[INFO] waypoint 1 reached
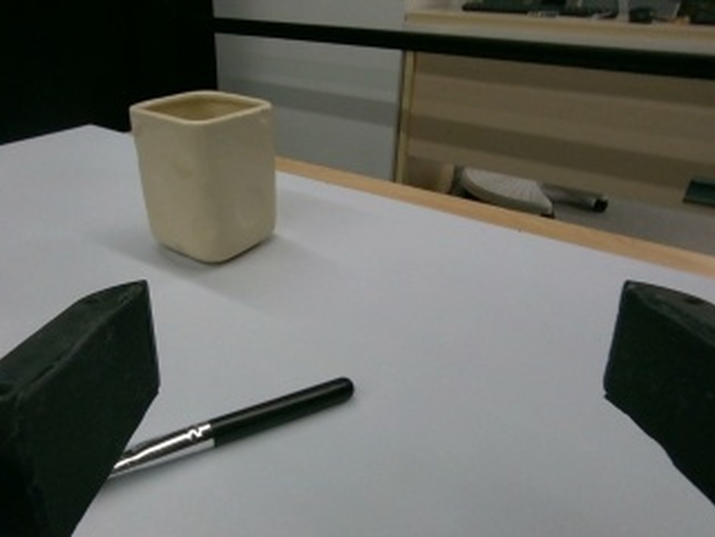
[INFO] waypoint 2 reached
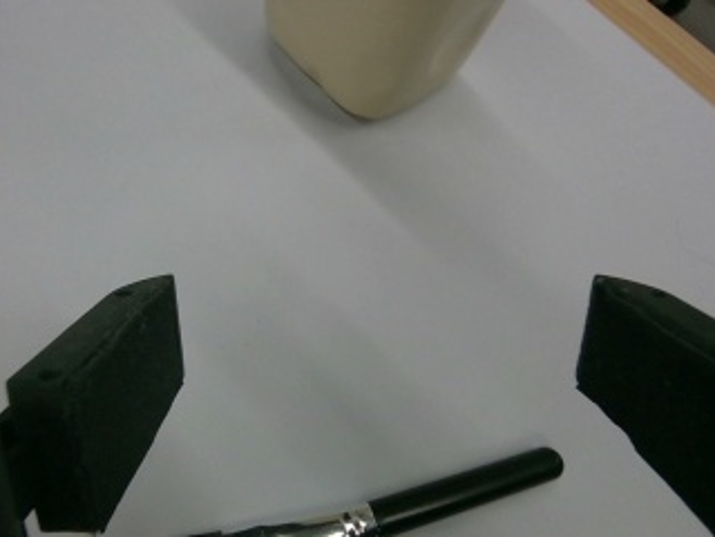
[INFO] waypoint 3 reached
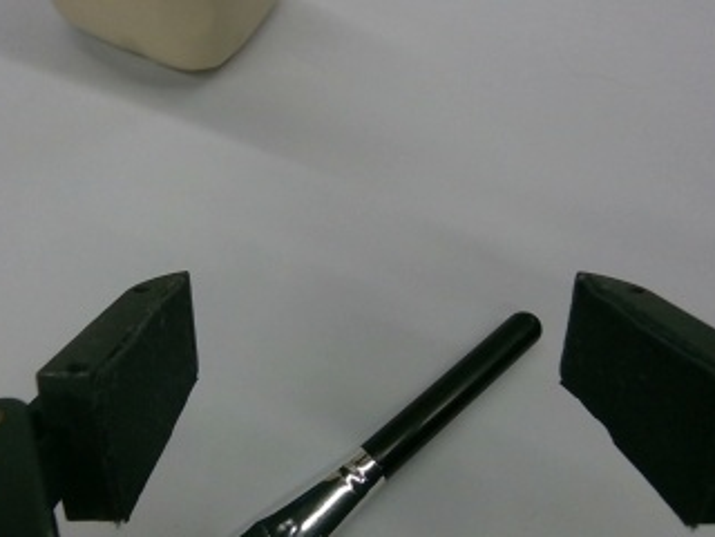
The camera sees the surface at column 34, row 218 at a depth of 15.8 centimeters.
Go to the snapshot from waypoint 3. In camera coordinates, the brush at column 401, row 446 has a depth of 14.0 centimeters.
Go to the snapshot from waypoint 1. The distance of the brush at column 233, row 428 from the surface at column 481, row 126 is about 137.9 centimeters.
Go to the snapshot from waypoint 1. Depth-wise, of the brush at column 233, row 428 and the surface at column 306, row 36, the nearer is the brush at column 233, row 428.
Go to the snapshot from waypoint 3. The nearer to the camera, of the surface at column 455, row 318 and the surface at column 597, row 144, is the surface at column 455, row 318.
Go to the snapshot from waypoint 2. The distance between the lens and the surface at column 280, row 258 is 18.5 centimeters.
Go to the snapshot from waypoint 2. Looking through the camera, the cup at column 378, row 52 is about 18.0 centimeters away.
